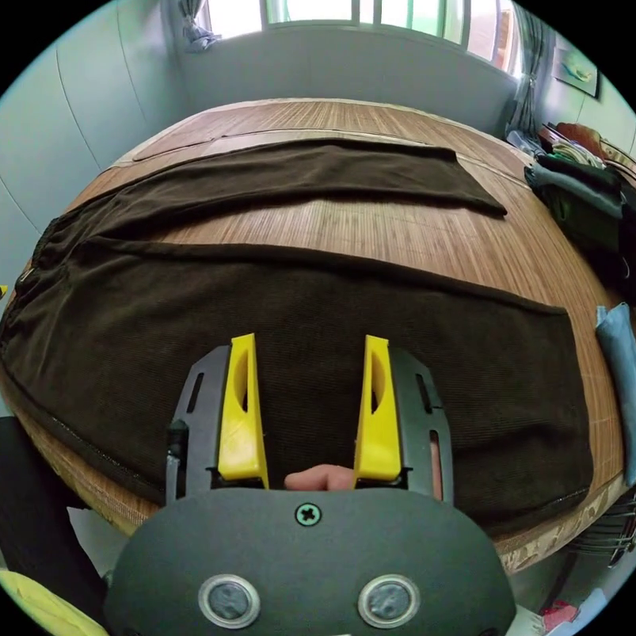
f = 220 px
Operator: Along the viewing direction, how far away is the point at <381, 226>?
A) 471 mm
B) 301 mm
Robot: B) 301 mm
Operator: Are the camera and the point at <216, 199> separated by more than 680 mm?
A) No
B) Yes
Robot: A) No
Operator: Where along the depth axis is the point at <432, 353>, counting from the camera?
A) 95 mm
B) 198 mm
C) 45 mm
Robot: B) 198 mm
Operator: Tell me if the point at <257, 306> is nearer to the camera than 400 mm.
A) No
B) Yes
Robot: B) Yes
Operator: At what distance from the camera does the point at <211, 344> appear?
A) 862 mm
B) 193 mm
C) 408 mm
Robot: B) 193 mm
Operator: Along the viewing direction, how far away is the point at <133, 324>?
A) 201 mm
B) 92 mm
Robot: A) 201 mm
Operator: So how far away from us is the point at <344, 304> in this picture?
A) 109 mm
B) 904 mm
C) 221 mm
D) 447 mm
Robot: C) 221 mm
